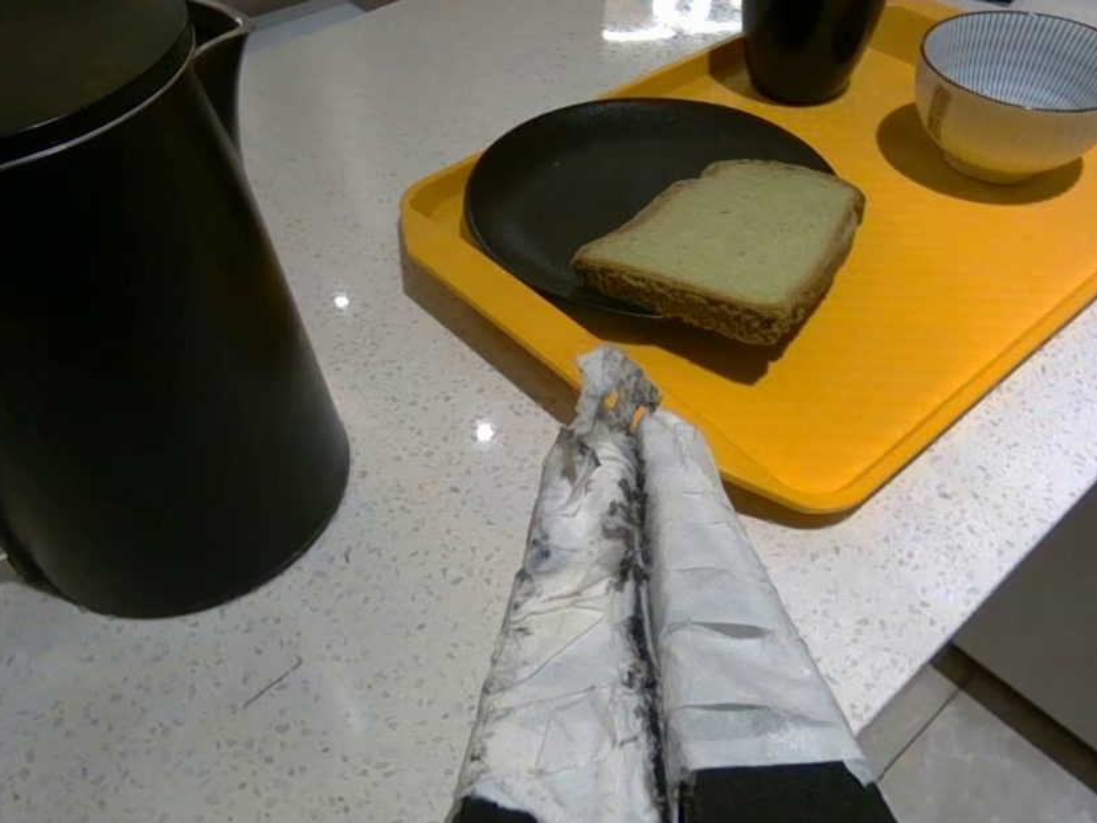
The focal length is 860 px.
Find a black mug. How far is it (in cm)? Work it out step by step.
Pixel: (806, 48)
Endpoints: (745, 52), (862, 52)
Apparent span = 862 − 745 = 117 px
Real span ≈ 7.1 cm
Depth = focal length × real span / apparent span = 860 × 7.1 / 117 = 52.2 cm
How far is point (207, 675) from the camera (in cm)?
30.7
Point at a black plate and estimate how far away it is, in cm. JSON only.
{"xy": [582, 163], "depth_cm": 49.7}
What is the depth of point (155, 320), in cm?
24.5
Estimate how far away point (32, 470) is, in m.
0.265
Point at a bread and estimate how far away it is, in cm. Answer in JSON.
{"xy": [724, 256], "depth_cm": 39.3}
